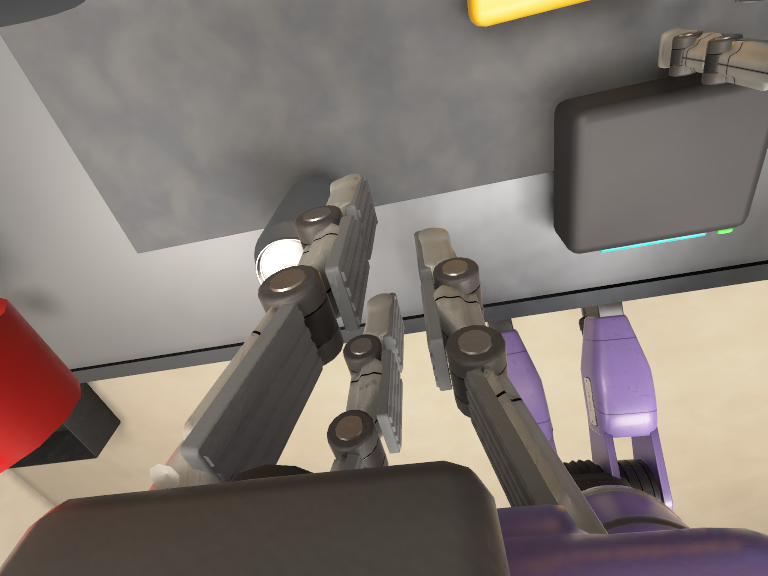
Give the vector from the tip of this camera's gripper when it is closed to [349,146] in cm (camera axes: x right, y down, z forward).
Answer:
(-3.7, -12.0, 20.2)

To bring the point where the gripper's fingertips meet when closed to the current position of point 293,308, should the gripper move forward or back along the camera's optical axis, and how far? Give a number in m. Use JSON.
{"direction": "back", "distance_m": 0.067}

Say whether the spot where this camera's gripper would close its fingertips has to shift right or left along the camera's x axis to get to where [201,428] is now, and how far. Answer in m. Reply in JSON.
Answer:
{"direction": "left", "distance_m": 0.035}

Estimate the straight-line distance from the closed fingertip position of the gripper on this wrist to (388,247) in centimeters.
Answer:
26.1

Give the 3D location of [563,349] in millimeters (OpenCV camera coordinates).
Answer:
(668, 229, 1535)

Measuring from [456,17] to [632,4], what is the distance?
4.91 inches

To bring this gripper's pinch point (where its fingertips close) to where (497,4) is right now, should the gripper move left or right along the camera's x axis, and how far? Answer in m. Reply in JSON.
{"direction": "right", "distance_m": 0.068}

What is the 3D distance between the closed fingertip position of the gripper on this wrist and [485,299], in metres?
0.308

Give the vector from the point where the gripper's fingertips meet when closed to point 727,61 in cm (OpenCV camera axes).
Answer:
(17.2, -11.6, 6.1)

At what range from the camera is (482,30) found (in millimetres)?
306

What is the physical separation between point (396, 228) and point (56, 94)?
305mm

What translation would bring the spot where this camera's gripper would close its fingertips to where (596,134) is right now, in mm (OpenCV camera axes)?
(145, -107, 140)

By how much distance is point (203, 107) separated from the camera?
1.120 ft

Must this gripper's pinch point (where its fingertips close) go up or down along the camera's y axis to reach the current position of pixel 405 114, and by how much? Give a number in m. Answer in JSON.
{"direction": "up", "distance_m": 0.140}

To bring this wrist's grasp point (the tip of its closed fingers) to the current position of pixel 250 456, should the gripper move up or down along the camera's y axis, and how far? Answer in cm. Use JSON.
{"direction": "down", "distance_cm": 3.2}

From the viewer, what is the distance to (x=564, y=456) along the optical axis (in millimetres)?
1898

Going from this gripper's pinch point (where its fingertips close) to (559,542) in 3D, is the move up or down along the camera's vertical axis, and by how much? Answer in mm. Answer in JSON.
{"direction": "down", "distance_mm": 27}

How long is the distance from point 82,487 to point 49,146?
2502mm

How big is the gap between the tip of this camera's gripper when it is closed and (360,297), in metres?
0.044

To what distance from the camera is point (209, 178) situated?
375mm
